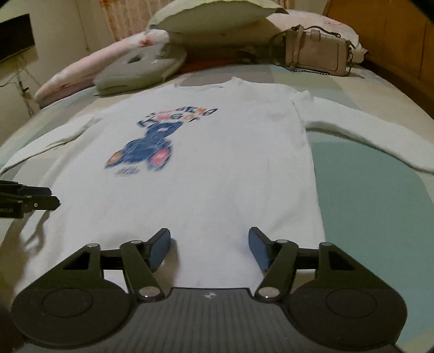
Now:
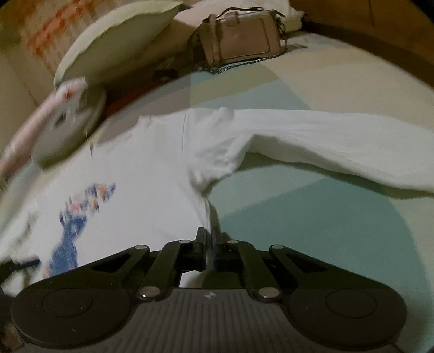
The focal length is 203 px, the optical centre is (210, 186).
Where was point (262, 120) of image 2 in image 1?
[334, 107]
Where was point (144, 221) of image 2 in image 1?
[254, 130]
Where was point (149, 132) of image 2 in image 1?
[243, 88]
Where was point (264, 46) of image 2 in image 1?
[333, 65]
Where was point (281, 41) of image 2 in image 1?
[346, 67]
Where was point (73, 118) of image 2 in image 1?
[154, 60]
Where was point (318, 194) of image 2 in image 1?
[371, 149]
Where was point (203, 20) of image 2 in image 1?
[291, 27]
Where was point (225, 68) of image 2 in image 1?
[300, 70]
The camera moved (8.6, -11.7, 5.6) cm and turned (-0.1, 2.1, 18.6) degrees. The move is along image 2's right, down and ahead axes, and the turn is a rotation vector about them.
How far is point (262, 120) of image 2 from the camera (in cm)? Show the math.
In image 1: (334, 107)
Lens distortion: too large to triangulate
Depth by eye ~ 23.3 cm
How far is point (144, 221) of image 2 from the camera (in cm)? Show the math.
In image 1: (254, 130)
Lens distortion: small
Corrected for the turn = (254, 130) rotated by (0.1, -2.1, -18.6) degrees = (226, 120)
Disparity in y = 120 - 221 = -101 px
Pixels from centre = 120 - 186 = -66 px
Depth = (focal length * move down - pixels from centre * move ahead) / disparity = (203 * (-11.7) - (-66) * 5.6) / (-101) = (-2375.1 - (-369.6)) / (-101) = -2005.5 / (-101) = 19.9 cm
